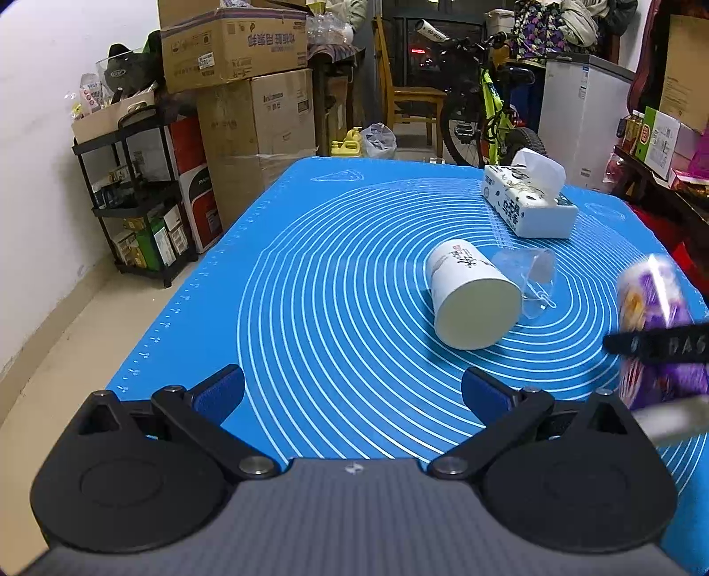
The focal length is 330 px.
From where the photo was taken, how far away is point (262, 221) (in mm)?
417

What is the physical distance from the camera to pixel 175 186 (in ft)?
3.177

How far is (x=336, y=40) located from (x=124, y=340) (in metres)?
1.429

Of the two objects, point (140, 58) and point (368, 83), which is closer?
point (140, 58)

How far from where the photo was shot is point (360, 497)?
0.167 ft

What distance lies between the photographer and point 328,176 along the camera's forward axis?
52.9 centimetres

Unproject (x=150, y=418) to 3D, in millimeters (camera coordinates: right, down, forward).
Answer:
(-61, 38, 80)

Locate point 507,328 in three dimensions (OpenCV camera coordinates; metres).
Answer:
(0.117, 0.029, 0.236)

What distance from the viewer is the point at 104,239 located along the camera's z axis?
39.90 inches

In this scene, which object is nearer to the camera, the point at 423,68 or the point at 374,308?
the point at 374,308

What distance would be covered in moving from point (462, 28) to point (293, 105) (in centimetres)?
233.6

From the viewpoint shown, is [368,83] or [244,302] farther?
[368,83]

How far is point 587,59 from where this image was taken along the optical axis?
0.876 meters

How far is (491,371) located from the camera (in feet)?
0.759

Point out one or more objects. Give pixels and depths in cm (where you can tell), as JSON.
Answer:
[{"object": "mat", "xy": [310, 266], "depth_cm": 33.7}, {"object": "white paper cup", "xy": [472, 297], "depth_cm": 21.9}, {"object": "clear glass cup", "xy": [534, 282]}, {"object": "tissue box", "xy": [530, 202], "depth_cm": 34.7}]

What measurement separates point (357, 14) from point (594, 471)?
202.8 centimetres

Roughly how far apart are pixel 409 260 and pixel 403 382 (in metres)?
0.150

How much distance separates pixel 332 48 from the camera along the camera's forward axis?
105.3 cm
